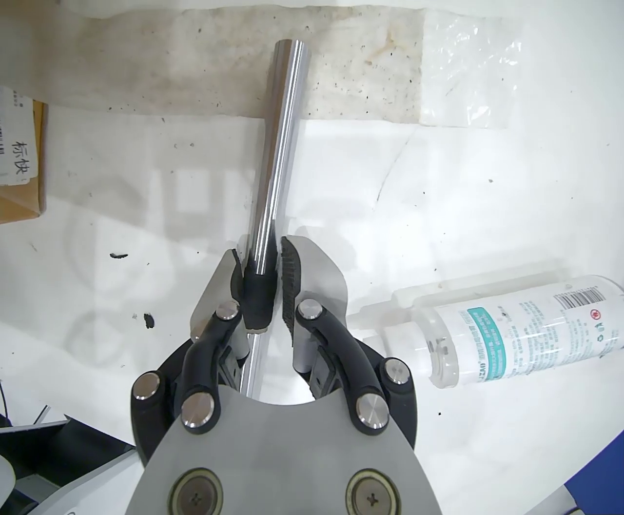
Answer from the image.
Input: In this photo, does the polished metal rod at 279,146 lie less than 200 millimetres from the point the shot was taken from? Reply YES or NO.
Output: YES.
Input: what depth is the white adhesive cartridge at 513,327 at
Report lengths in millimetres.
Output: Approximately 96 millimetres.
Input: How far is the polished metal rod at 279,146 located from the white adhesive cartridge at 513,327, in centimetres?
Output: Approximately 13.2 centimetres.
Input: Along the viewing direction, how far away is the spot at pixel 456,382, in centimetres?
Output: Approximately 10.2 centimetres.
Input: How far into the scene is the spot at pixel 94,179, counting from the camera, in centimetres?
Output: Approximately 12.5 centimetres.
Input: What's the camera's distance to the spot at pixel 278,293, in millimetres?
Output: Approximately 133 millimetres.
